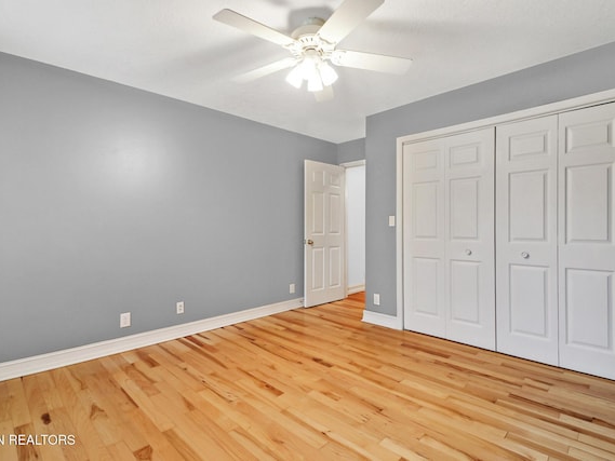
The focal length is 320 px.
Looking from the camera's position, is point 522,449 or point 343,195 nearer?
point 522,449

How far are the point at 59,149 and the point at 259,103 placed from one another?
1.83 m

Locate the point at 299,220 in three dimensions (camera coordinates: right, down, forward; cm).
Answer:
(-10, -14, 454)

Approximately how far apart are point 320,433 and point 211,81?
9.61 ft

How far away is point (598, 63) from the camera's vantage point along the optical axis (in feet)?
7.39

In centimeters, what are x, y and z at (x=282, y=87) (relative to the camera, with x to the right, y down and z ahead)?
(-23, -137, 303)

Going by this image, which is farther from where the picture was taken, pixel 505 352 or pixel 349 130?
pixel 349 130

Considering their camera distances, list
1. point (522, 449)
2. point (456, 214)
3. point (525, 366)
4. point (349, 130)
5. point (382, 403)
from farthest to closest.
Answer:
point (349, 130)
point (456, 214)
point (525, 366)
point (382, 403)
point (522, 449)

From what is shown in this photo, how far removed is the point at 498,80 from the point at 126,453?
12.4 ft

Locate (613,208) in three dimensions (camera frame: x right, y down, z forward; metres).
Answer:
(2.25, -0.16, 2.20)

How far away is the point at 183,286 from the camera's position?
344cm

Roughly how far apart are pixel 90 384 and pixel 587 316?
12.4 feet

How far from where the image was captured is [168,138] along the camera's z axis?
11.0 feet

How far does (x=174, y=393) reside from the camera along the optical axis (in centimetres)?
225

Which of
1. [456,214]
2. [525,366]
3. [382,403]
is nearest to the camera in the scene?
[382,403]

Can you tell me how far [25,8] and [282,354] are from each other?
3.01 metres

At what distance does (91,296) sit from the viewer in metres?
2.88

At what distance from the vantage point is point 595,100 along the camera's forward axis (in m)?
2.25

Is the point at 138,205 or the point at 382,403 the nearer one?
the point at 382,403

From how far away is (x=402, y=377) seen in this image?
2374 mm

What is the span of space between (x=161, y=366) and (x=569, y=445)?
9.21 feet

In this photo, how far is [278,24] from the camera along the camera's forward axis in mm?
2087

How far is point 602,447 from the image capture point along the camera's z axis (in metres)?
1.56
